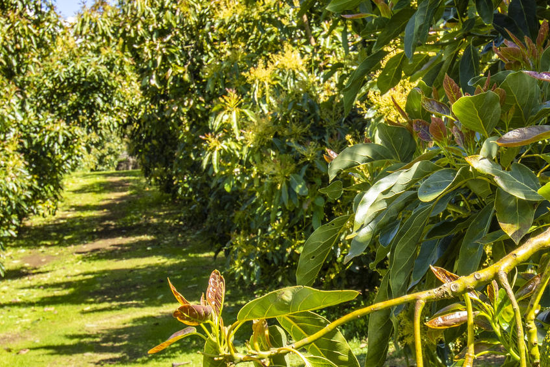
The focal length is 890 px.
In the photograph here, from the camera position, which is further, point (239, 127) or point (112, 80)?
point (112, 80)

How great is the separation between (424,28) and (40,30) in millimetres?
18693

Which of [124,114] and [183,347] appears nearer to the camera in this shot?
[183,347]

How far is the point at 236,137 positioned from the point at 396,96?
146 inches

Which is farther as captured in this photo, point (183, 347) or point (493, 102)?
point (183, 347)

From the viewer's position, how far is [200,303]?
3.26 ft

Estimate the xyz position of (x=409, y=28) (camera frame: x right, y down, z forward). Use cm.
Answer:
(34, -39, 222)

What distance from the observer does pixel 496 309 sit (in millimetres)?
1025

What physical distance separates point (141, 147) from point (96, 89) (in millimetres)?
3136

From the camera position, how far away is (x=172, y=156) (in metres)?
17.1

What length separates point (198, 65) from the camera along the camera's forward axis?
12713 mm

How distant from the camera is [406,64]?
2357 mm

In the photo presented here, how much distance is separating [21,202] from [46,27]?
14.4 feet

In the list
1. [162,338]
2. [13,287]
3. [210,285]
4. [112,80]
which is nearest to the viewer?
[210,285]

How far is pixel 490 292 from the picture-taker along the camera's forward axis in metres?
1.10

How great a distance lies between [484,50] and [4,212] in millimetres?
15718

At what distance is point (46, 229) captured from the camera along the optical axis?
81.0 feet

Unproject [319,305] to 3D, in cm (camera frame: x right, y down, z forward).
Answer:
(5, 13, 95)

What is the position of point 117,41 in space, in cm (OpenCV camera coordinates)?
(-260, -237, 1549)

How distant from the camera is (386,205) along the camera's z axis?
142 cm

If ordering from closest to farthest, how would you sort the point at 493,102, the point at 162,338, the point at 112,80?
the point at 493,102, the point at 162,338, the point at 112,80

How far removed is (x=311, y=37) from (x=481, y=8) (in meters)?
6.01

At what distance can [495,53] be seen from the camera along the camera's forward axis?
1889 mm
